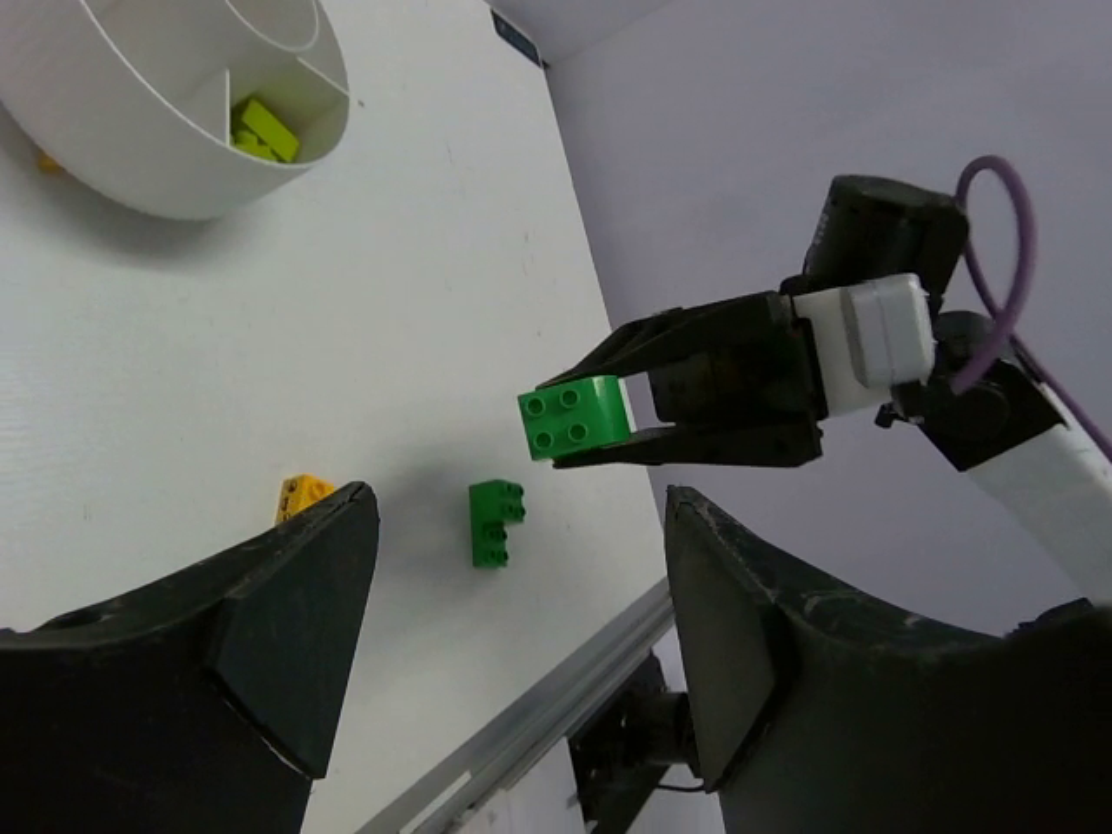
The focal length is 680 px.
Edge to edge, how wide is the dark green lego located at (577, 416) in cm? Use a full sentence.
The real width of the dark green lego located at (577, 416) is roughly 3.2 centimeters.
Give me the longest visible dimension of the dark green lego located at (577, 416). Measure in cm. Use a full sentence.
In the real world, the longest dimension of the dark green lego located at (577, 416) is about 4.9 centimeters.
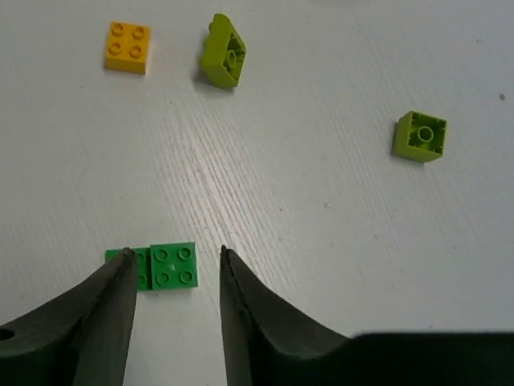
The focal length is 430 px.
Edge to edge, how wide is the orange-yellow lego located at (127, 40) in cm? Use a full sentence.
The real width of the orange-yellow lego located at (127, 40) is roughly 3.2 centimeters.
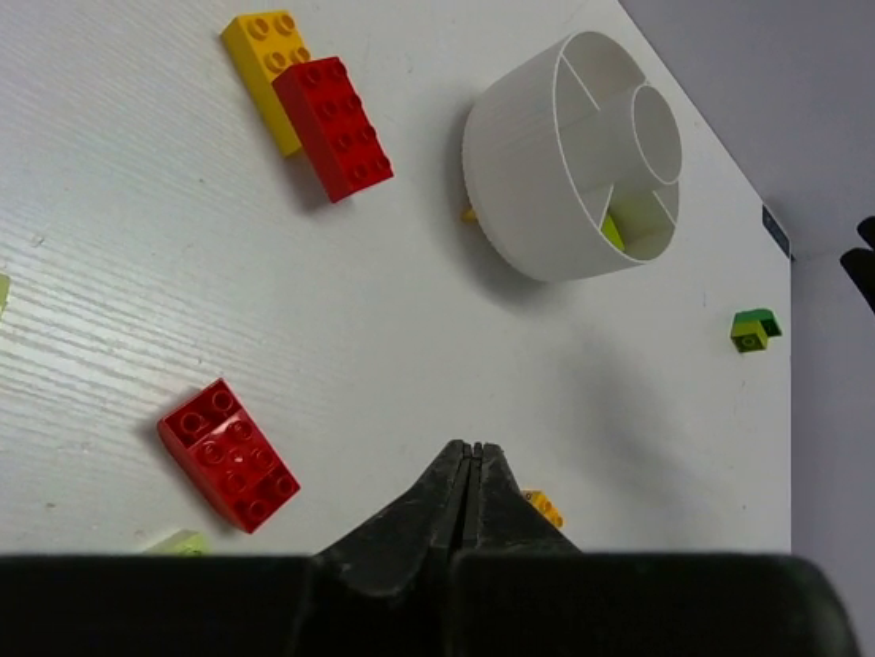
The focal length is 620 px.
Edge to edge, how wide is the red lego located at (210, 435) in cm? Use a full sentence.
The real width of the red lego located at (210, 435) is roughly 3.5 centimeters.
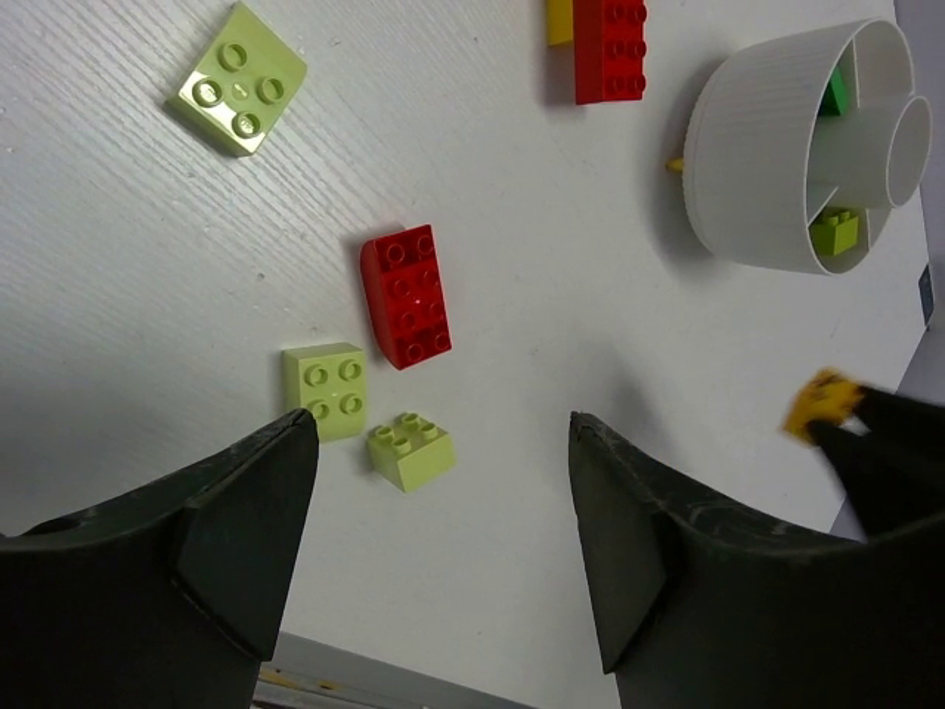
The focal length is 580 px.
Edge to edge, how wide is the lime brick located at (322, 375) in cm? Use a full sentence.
The real width of the lime brick located at (322, 375) is roughly 3.5 centimeters.
